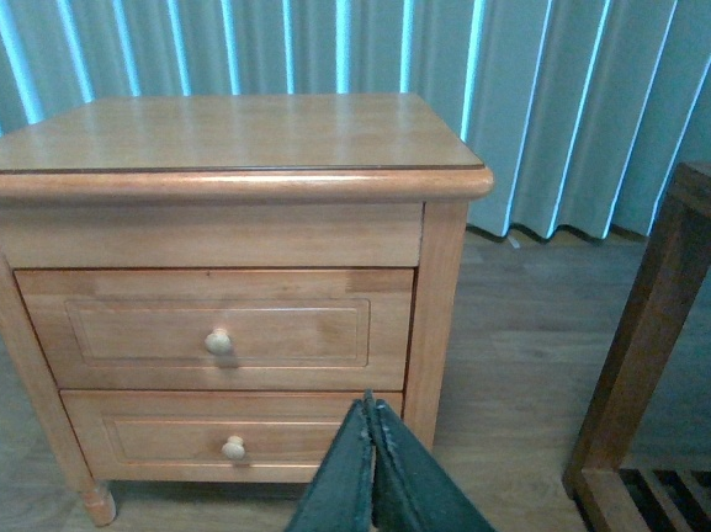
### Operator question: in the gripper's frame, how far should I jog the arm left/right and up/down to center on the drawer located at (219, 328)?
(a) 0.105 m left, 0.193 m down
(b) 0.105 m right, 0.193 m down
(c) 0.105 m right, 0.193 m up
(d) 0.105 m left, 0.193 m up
a

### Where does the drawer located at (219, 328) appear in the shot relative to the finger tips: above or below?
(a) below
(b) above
b

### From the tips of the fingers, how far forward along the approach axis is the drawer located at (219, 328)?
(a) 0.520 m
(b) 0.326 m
b

